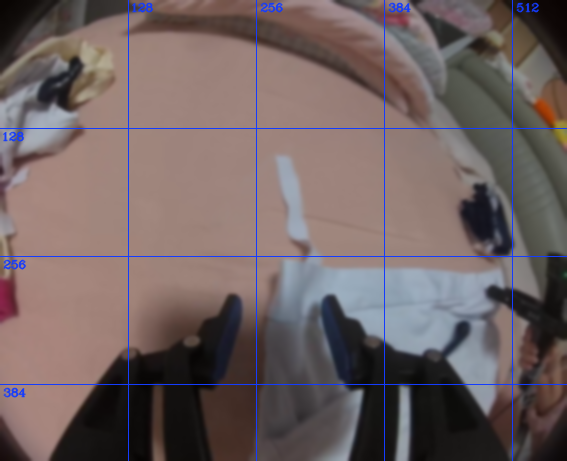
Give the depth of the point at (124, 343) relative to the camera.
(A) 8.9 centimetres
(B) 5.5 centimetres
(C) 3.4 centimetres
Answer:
(A)
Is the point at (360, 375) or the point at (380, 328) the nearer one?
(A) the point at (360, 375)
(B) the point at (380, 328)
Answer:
(A)
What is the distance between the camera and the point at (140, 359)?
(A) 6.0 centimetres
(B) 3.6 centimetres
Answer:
(A)
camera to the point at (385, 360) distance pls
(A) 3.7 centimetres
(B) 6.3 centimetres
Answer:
(B)
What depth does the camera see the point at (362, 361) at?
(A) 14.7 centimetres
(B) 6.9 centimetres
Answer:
(B)
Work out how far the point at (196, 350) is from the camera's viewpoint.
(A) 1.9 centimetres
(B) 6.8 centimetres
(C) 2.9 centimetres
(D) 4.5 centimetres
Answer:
(B)
